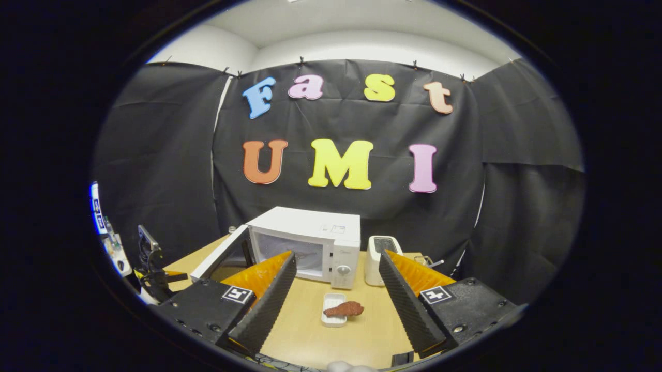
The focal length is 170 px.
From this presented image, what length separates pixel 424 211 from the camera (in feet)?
2.789

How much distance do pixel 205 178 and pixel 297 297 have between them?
3.321 feet

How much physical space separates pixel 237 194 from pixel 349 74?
1.184 metres

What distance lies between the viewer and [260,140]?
3.093 feet

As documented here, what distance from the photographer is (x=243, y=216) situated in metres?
1.007

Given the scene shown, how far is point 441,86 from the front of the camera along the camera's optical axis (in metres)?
0.730

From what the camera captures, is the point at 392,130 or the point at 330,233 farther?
the point at 392,130

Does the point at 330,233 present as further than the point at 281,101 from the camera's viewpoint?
No

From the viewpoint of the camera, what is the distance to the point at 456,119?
736 millimetres

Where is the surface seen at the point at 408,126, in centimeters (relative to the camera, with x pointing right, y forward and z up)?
(43.5, 82.9, 41.9)

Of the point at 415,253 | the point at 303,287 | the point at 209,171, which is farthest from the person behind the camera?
the point at 209,171

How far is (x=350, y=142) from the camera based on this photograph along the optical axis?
90.6 cm

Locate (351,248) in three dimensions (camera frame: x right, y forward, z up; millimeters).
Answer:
(52, 461, -198)

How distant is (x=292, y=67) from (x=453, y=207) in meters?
1.513

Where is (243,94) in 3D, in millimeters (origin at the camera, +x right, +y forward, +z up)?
(-682, 903, 821)

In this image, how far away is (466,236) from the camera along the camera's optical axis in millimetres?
795

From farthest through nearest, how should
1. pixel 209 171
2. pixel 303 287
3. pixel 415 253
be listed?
pixel 209 171, pixel 415 253, pixel 303 287

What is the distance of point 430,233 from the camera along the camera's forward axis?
33.74 inches

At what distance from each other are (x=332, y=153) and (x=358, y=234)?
572 millimetres

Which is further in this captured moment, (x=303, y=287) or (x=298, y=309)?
(x=303, y=287)

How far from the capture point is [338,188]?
936mm

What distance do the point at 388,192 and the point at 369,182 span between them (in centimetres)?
12.8

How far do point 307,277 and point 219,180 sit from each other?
0.978 m
